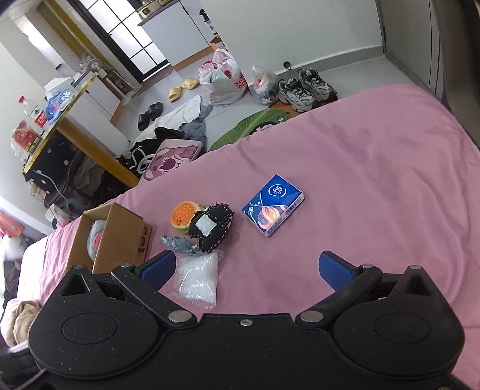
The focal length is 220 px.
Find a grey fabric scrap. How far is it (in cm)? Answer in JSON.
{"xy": [180, 244], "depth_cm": 28.5}
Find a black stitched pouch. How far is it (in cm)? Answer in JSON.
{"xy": [211, 229], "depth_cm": 27.9}
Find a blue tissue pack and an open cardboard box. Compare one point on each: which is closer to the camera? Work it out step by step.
Blue tissue pack: at (274, 205), depth ≈ 28.2 cm
Open cardboard box: at (126, 237), depth ≈ 32.8 cm
Depths: 28.2 < 32.8
Answer: blue tissue pack
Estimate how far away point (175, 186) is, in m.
0.416
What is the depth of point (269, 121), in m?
1.062
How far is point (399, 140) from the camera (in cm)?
24.8
